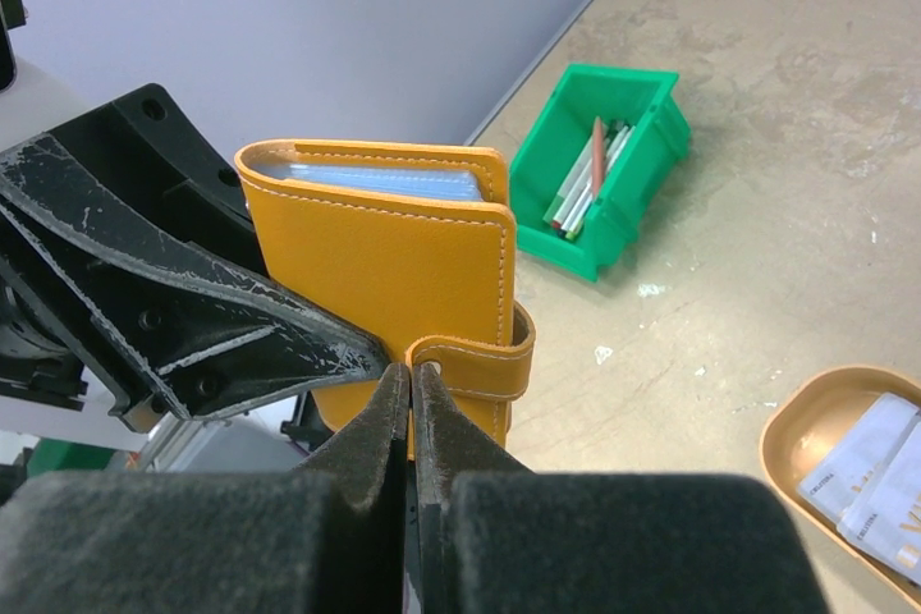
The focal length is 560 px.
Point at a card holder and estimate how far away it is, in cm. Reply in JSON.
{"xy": [389, 243], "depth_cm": 13.4}
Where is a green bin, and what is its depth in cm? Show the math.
Location: (604, 92)
Endpoints: (540, 256), (650, 71)
Size in pixels = sqrt((650 - 540)^2 + (256 - 71)^2) = 215 px
Real size ≈ 18.4 cm
Depth = focal length * real size / size in pixels = 560 * 18.4 / 215 = 47.9 cm
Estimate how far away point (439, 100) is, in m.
0.72
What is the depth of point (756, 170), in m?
0.47
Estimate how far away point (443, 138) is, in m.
0.76
